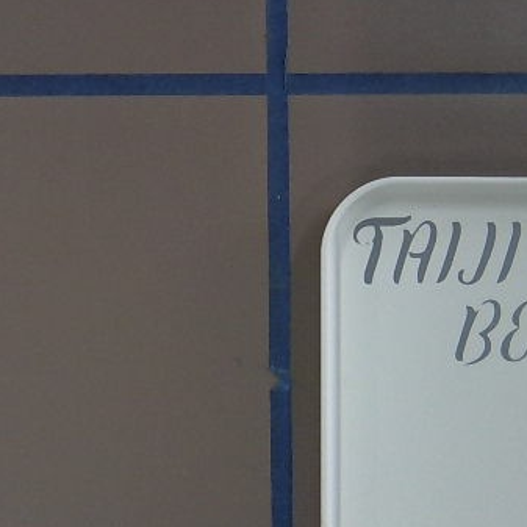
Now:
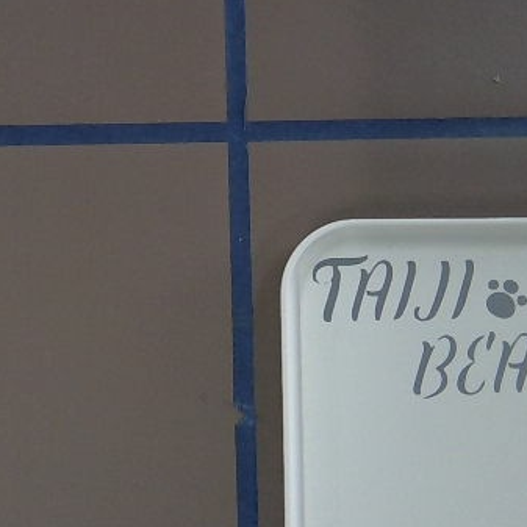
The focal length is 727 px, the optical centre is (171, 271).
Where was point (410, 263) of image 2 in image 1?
[455, 224]
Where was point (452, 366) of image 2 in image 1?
[496, 332]
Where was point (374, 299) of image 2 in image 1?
[417, 261]
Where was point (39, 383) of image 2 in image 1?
[68, 345]
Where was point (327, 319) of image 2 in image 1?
[368, 282]
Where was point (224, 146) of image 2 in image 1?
[263, 99]
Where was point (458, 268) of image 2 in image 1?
[505, 229]
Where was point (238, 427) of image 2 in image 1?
[274, 392]
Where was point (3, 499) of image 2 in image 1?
[29, 464]
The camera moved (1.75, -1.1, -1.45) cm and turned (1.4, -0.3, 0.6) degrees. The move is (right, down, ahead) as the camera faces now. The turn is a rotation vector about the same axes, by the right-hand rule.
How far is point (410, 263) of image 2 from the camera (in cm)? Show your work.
Match in image 1: (455, 224)
Lens distortion: small
With the camera's turn undone = (455, 224) rotated by (-1.4, 0.3, -0.6) degrees = (459, 239)
Disparity in x = 459 − 410 = 49 px
Pixels from centre = 459 − 171 = 288 px
Depth = (focal length × move right − pixels from centre × move ahead) / disparity = (727 × 1.75 − 288 × (-1.45)) / 49 = (1272.25 − (-417.6)) / 49 = 1689.85 / 49 = 34.5 cm
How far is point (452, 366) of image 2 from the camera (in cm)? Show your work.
Match in image 1: (496, 332)
Lens distortion: small
With the camera's turn undone = (496, 332) rotated by (-1.4, 0.3, -0.6) degrees = (502, 347)
Disparity in x = 502 − 452 = 50 px
Pixels from centre = 502 − 171 = 331 px
Depth = (focal length × move right − pixels from centre × move ahead) / disparity = (727 × 1.75 − 331 × (-1.45)) / 50 = (1272.25 − (-479.95)) / 50 = 1752.2 / 50 = 35.0 cm
